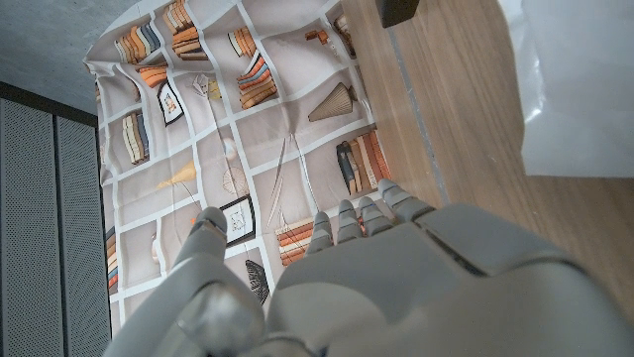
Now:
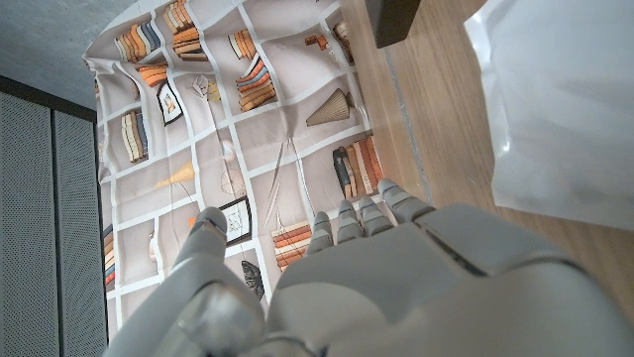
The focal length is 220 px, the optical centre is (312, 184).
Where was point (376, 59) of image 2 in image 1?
[381, 48]
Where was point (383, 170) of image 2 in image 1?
[389, 163]
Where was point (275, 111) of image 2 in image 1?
[277, 108]
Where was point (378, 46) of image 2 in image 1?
[384, 25]
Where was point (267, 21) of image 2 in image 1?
[267, 17]
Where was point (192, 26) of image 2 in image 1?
[191, 25]
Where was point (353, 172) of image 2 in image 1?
[357, 166]
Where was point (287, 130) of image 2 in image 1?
[289, 126]
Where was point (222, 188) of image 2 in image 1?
[224, 187]
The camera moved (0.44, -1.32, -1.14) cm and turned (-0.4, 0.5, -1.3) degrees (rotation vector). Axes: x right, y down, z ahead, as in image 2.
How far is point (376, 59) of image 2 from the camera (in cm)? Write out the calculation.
In image 1: (381, 48)
Lens distortion: small, but non-square pixels can throw off triangulation
Depth by eye ≈ 36.2 cm
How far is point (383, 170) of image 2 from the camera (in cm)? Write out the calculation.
In image 1: (389, 163)
Lens distortion: small
With the camera's turn undone = (389, 163) rotated by (0.4, -0.5, 1.3) degrees = (387, 163)
Parallax in y = 163 - 170 = -7 px, too small to triangulate
Depth by eye ≈ 52.2 cm
